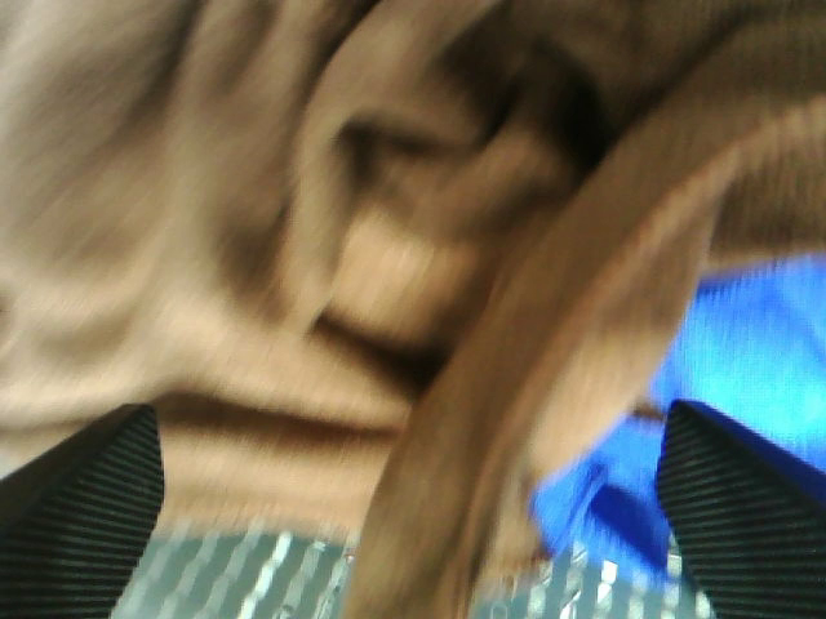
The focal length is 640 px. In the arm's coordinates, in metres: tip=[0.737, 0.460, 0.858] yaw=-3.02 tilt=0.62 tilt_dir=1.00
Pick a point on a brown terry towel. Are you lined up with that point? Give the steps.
Brown terry towel: at (457, 232)
Going straight down, the gripper lands at: (497, 275)
Error right in the picture ≈ -0.012 m
Error up in the picture ≈ 0.007 m
Picture right, in the arm's axes = (cos(yaw), sin(yaw)) = (cos(-3.02), sin(-3.02)) = (-0.993, -0.121)
Picture up, in the arm's axes = (-sin(yaw), cos(yaw)) = (0.121, -0.993)
Move = error right · picture right + error up · picture up = -0.012 · (-0.993, -0.121) + 0.007 · (0.121, -0.993) = (0.013, -0.005) m
New position = tip + move = (0.737, 0.460) + (0.013, -0.005) = (0.750, 0.455) m
Length of the move = √(0.013² + (-0.005)²) = 0.014 m
Lined up (within 0.02 m)? 0.014 < 0.02, so yes
